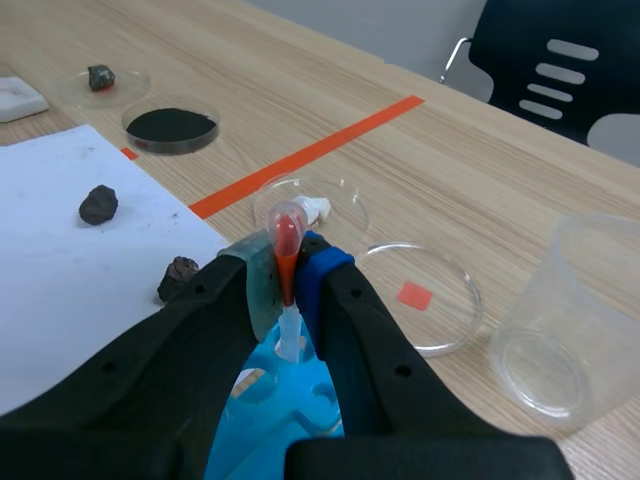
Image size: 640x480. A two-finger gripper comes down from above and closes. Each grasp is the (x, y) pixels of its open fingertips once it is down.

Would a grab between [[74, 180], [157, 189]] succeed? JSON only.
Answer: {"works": false, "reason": "misses"}

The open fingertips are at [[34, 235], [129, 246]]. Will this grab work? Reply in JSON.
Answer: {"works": false, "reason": "misses"}

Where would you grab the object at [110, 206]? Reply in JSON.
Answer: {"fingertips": [[55, 206], [145, 214]]}

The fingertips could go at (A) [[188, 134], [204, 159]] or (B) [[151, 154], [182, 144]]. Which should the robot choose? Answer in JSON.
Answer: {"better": "A", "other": "slips"}

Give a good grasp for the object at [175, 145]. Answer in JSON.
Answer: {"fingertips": [[178, 135], [202, 160]]}

